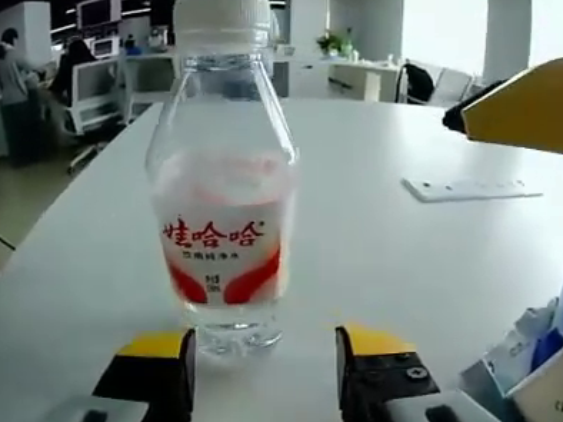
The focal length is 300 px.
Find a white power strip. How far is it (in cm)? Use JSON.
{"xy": [425, 189], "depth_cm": 34.0}
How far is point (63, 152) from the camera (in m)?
2.671
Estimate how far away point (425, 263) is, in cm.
22.6
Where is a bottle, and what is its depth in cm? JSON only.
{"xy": [222, 153], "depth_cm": 9.3}
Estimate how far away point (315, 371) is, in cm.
15.1
